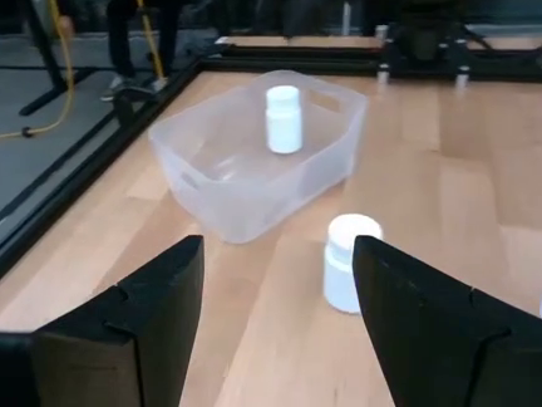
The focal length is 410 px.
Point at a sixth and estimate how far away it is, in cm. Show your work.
Position in the image: (284, 117)
Edges: (284, 86), (284, 153)
Apparent size = 153 - 86 = 67 px
Physical size: about 7.9 cm
Depth = focal length * physical size / apparent size = 410 * 7.9 / 67 = 48.3 cm
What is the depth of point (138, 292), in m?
0.07
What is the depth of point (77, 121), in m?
2.61
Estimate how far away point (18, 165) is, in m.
2.28
